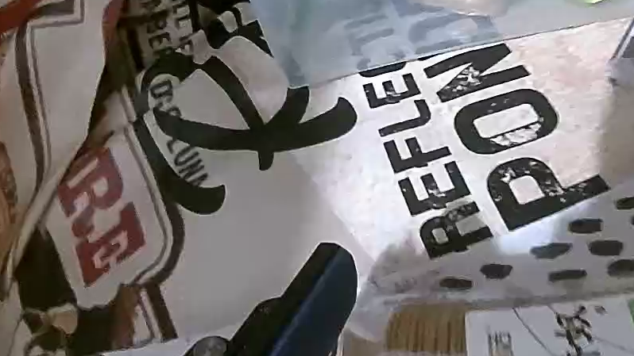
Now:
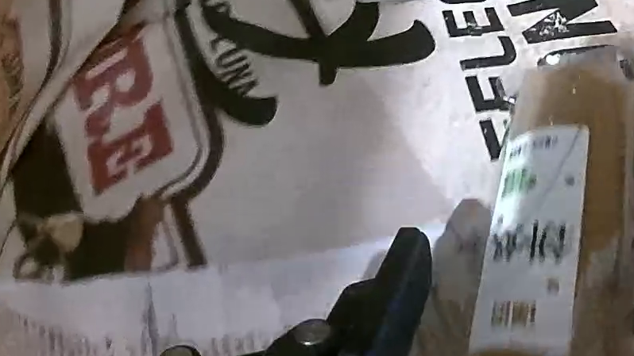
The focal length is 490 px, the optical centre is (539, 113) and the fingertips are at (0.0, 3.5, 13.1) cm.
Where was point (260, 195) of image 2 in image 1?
[216, 272]
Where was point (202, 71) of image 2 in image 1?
[163, 170]
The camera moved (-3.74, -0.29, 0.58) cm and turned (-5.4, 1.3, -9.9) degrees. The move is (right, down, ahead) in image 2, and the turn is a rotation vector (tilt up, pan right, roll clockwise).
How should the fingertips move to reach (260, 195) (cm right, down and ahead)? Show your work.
In image 1: (216, 272)
Lens distortion: too large to triangulate
Depth by eye ~ 13.5 cm
Right of the camera ~ -8.8 cm
Down from the camera ~ 2.6 cm
From the fingertips = (right, down, depth) - fingertips = (-8.8, 2.6, 13.5) - (0.0, 3.5, 13.1) = (-8.8, -0.9, 0.4) cm
Would the fingertips close on that exact spot? no
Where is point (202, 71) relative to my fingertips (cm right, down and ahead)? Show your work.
In image 1: (163, 170)
Lens distortion: too large to triangulate
Depth by eye ~ 15.5 cm
Right of the camera ~ -12.9 cm
Down from the camera ~ -1.6 cm
From the fingertips = (right, down, depth) - fingertips = (-12.9, -1.6, 15.5) - (0.0, 3.5, 13.1) = (-12.9, -5.1, 2.4) cm
Would the fingertips close on that exact spot? no
